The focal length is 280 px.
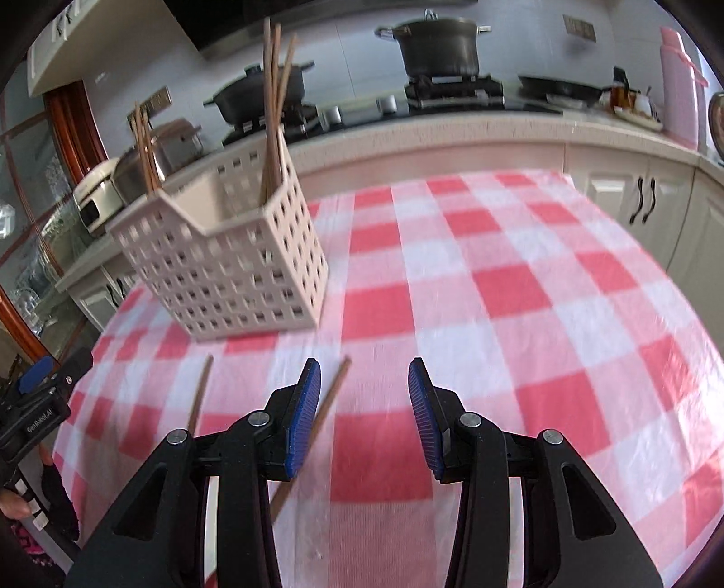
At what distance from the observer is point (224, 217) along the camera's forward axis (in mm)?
213

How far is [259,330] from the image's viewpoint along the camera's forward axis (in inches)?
8.97

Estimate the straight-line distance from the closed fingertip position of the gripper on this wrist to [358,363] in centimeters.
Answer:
6.5

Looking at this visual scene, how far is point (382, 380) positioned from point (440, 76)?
25.13 inches

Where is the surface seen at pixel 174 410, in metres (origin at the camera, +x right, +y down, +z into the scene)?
(-0.168, 0.099, 0.191)

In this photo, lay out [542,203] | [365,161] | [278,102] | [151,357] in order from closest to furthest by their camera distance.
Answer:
[278,102] → [151,357] → [542,203] → [365,161]

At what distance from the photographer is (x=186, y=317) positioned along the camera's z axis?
22.0 cm

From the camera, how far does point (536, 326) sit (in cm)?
17.6

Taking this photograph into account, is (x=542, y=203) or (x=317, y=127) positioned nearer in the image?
(x=542, y=203)

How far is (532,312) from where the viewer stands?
186mm

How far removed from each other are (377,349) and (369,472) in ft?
0.29

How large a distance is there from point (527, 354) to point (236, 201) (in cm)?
26.5

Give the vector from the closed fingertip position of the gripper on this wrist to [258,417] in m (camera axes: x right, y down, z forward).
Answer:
(-0.033, -0.001, -0.054)

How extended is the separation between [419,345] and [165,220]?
19.9 cm

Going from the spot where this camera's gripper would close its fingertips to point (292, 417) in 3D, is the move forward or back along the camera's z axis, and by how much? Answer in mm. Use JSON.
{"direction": "back", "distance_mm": 51}

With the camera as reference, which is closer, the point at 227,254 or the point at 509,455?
the point at 509,455

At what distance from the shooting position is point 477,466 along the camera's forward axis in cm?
5.7

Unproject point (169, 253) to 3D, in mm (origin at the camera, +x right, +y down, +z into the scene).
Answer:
(-144, -34, 170)

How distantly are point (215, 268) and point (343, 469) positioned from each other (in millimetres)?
159

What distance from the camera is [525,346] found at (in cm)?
16.8

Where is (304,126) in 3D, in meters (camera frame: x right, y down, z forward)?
(-0.133, -0.386, 0.530)

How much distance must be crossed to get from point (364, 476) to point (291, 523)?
54mm

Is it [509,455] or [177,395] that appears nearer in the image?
[509,455]

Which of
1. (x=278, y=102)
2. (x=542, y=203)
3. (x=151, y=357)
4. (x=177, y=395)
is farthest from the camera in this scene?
(x=542, y=203)

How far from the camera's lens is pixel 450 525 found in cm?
10.2

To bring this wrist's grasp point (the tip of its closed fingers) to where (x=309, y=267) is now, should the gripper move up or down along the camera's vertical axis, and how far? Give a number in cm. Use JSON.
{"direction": "up", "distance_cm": 6.2}

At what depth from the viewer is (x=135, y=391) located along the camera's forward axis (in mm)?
217
